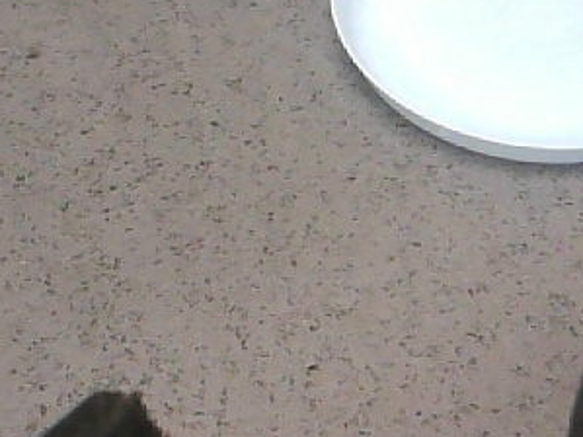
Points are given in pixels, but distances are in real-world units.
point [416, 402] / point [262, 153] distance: 12.3 cm
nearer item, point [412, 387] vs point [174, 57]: Point [412, 387]
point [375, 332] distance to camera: 32.4 cm
